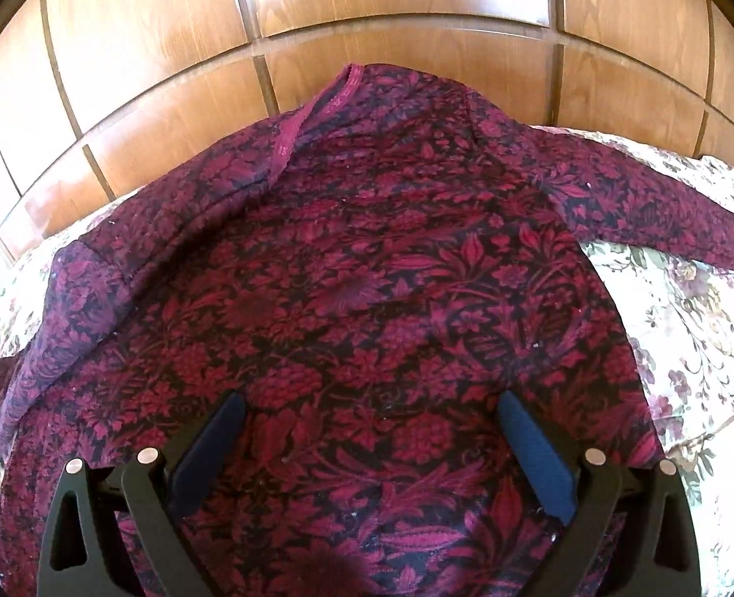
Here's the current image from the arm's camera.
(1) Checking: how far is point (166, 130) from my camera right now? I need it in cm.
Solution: 34.8 cm
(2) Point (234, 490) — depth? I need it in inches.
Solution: 3.4 in
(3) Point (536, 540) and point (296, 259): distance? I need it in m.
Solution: 0.156 m
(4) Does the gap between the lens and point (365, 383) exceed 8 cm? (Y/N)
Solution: Y
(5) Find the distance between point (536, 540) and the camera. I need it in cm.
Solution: 6.1 cm
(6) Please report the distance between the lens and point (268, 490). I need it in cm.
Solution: 8.5 cm
